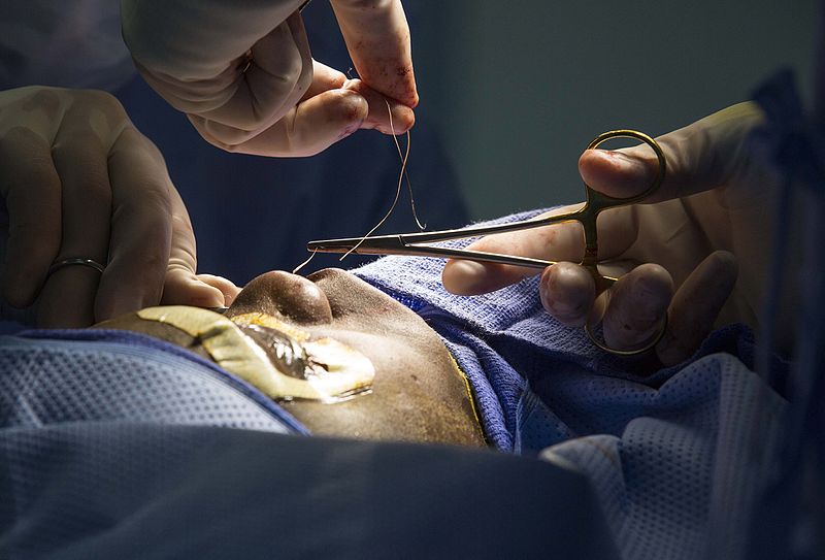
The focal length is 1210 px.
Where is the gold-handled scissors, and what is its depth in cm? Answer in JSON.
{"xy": [582, 217], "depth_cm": 47.2}
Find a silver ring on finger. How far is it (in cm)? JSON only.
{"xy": [73, 263], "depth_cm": 46.9}
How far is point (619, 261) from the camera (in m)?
0.526
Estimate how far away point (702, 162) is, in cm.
46.7
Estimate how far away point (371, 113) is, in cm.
51.8
